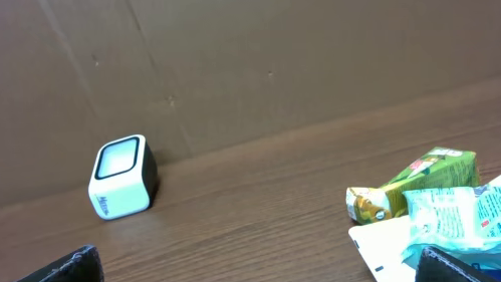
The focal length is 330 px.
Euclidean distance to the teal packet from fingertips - 20 cm
